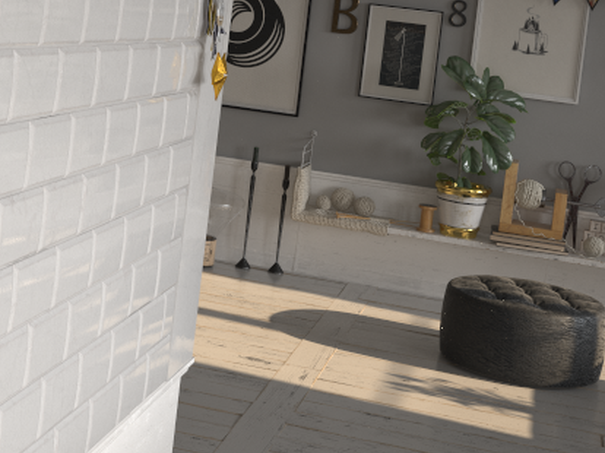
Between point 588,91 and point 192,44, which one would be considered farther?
point 588,91

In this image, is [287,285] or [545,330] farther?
[287,285]

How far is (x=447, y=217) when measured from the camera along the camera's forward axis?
7056mm

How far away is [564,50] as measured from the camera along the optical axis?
707 centimetres

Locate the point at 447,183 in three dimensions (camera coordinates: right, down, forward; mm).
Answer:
(790, -243, 7219)

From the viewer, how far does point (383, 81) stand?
7.28 m

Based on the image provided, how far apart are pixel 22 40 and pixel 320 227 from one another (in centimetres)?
553

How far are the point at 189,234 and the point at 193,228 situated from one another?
0.04 metres

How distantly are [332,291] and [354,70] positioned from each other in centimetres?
123

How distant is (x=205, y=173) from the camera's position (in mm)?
3300

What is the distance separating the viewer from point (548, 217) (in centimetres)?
725

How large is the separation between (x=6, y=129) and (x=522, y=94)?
5.44 metres

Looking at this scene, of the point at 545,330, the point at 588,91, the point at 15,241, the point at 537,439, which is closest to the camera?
the point at 15,241

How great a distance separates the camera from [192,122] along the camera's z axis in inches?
122

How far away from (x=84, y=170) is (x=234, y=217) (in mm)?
4903

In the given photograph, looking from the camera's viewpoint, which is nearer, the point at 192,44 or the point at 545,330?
the point at 192,44

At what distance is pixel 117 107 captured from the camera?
2.53 metres

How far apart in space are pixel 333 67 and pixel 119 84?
16.1 ft

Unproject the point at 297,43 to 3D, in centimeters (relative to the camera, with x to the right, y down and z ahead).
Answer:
(-2, -104, 734)

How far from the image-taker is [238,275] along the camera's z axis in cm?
728

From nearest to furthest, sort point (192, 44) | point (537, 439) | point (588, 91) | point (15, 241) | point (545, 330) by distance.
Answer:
1. point (15, 241)
2. point (192, 44)
3. point (537, 439)
4. point (545, 330)
5. point (588, 91)

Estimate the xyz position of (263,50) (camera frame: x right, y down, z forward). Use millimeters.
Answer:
(-217, -1003, 7378)

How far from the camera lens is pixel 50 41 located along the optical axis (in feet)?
6.94
